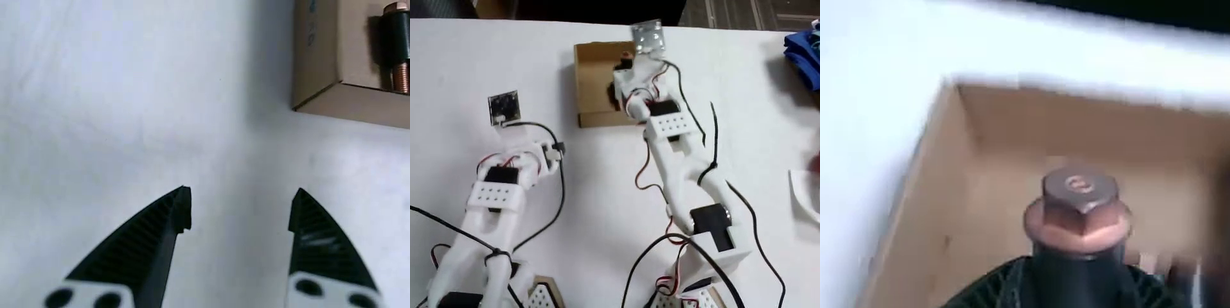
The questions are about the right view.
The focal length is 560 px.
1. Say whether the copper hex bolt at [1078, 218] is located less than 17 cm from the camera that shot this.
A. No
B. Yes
B.
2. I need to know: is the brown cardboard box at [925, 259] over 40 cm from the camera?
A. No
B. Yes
A.
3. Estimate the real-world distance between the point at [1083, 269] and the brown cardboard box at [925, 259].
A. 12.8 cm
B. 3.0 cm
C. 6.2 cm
A.
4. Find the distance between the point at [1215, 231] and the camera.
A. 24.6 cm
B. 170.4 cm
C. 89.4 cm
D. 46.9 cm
A.
